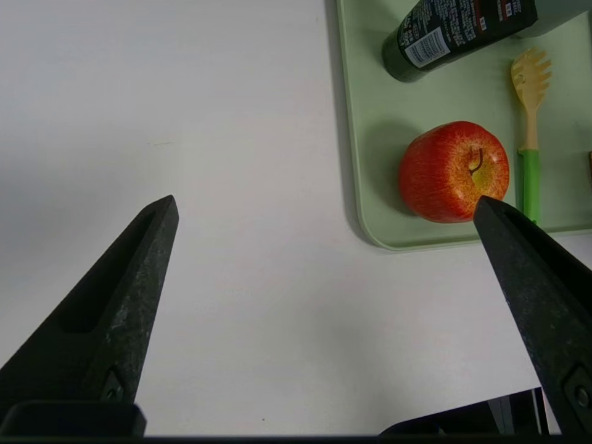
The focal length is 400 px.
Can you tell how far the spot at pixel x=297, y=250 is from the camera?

About 31.9cm.

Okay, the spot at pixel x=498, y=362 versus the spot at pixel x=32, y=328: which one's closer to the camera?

The spot at pixel x=32, y=328.

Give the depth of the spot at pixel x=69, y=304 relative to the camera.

About 7.9cm.

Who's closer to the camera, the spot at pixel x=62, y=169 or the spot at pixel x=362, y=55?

The spot at pixel x=62, y=169.

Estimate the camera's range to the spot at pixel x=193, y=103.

About 30.3cm.

